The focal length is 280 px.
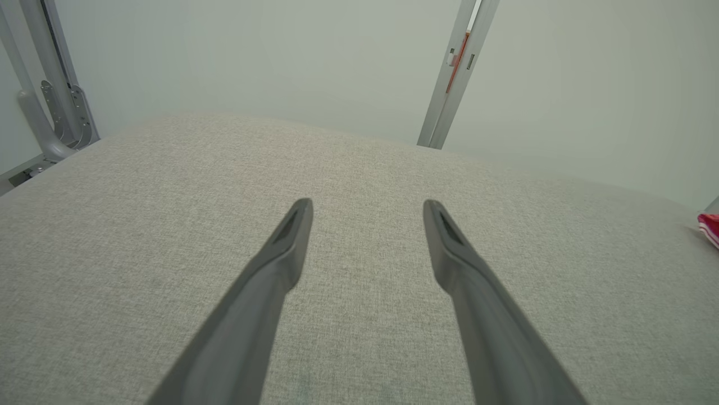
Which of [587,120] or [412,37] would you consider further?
[587,120]

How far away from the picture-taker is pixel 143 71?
0.702 m

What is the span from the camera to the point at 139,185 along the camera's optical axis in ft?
0.862

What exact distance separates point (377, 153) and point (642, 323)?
333mm

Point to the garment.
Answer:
[709,228]

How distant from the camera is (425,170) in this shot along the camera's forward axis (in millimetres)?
381

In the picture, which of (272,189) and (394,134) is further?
(394,134)

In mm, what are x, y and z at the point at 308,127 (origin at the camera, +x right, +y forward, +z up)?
(-84, 457, 109)

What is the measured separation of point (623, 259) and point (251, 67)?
2.608 feet

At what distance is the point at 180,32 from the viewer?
2.124 feet

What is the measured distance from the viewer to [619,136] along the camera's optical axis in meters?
0.735

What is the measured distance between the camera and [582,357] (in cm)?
19.6

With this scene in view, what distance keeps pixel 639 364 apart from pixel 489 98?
642 millimetres

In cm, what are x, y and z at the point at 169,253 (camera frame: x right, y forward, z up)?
(-14.6, 20.7, -4.6)

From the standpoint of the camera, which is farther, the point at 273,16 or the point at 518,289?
the point at 273,16

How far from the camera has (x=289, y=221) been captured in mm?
92

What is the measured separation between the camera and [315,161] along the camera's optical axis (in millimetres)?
346

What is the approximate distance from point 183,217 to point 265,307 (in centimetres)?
21.4
